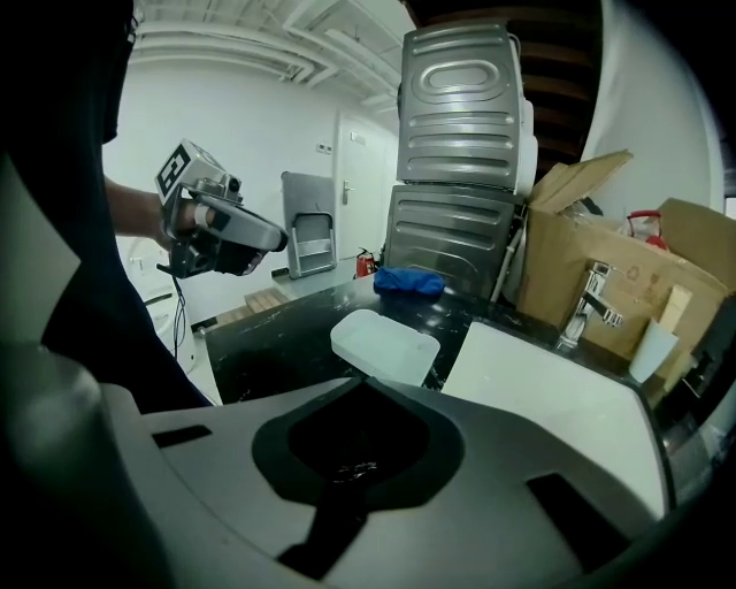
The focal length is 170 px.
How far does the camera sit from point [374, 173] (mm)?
2474 millimetres
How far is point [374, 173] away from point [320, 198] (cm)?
127.5 centimetres
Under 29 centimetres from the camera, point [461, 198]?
No
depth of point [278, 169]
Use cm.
145.9 centimetres
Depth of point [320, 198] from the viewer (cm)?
178.0 centimetres
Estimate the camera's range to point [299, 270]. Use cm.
183.6 centimetres
